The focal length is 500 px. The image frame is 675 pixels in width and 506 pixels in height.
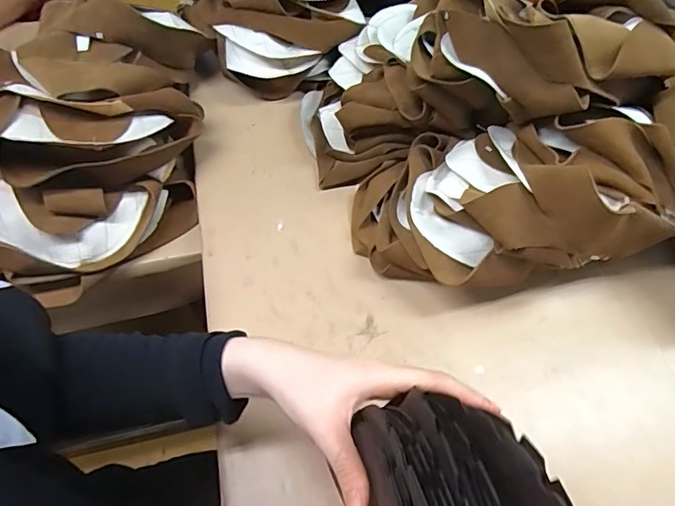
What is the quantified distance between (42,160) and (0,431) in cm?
31.3

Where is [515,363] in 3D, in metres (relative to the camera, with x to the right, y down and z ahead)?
(0.177, 0.108, 0.492)

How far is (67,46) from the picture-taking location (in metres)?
0.594

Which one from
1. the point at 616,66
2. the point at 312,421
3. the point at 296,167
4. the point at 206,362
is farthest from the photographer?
the point at 296,167

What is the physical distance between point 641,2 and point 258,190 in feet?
1.514

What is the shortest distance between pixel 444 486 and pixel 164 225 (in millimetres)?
458

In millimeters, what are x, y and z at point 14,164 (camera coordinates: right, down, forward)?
(-324, -92, 515)

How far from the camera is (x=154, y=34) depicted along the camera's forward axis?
598 millimetres

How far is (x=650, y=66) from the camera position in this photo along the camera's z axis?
1.485 ft

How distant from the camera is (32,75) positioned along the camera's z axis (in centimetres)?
56.1

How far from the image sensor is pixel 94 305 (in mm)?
611

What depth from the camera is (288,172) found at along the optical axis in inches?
24.10

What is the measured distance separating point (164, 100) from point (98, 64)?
80 millimetres

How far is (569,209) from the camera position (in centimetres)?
45.2

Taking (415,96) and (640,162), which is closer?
(640,162)

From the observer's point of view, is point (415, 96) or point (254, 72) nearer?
point (415, 96)

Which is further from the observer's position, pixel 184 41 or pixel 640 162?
pixel 184 41

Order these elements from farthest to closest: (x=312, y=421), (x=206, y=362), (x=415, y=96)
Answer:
(x=415, y=96) → (x=206, y=362) → (x=312, y=421)

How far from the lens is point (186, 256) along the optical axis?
590 mm

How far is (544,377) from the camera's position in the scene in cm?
48.5

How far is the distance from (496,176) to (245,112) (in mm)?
345

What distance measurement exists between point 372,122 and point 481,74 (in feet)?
0.449

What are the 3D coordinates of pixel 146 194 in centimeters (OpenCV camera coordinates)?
(-21.4, -6.8, 57.1)
